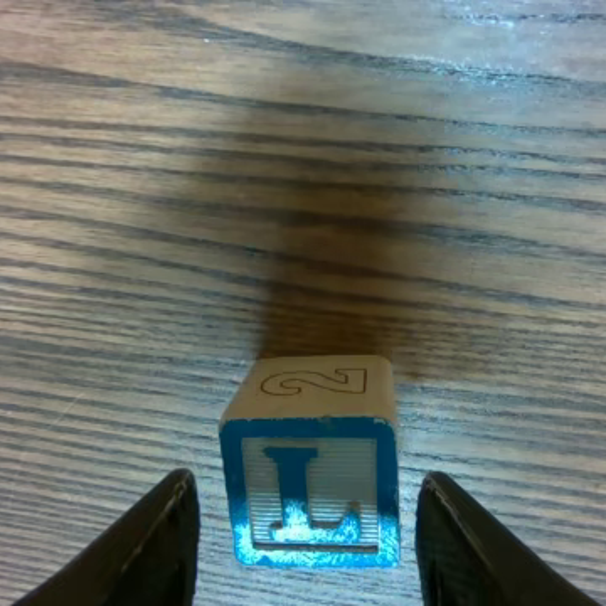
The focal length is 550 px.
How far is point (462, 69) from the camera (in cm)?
10.3
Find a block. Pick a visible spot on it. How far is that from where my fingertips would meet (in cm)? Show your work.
Where the fingertips would meet: pixel (303, 501), depth ≈ 9.5 cm
Block: pixel (307, 423), depth ≈ 9.0 cm
Forward = object depth - fingertip depth = 9.0 - 9.5 = -0.5 cm
Right of the fingertips ≈ 0.1 cm
Down from the fingertips ≈ -1.5 cm
Distance = sqrt(forward^2 + right^2 + down^2) = sqrt((-0.5)^2 + 0.1^2 + (-1.5)^2) = 1.6 cm
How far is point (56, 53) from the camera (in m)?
0.111
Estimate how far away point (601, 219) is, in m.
0.106
